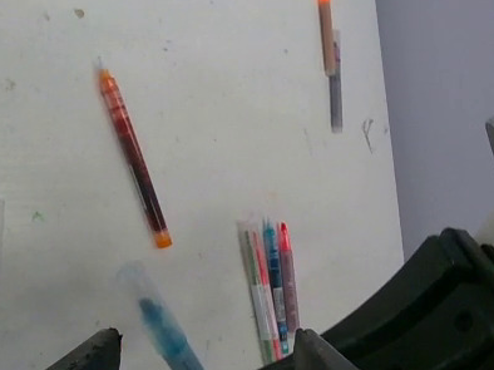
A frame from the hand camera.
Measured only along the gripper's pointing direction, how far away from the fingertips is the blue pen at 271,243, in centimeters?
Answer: about 20.9 cm
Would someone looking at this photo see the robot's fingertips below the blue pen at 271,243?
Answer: yes
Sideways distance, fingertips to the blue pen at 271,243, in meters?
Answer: 0.040 m to the right
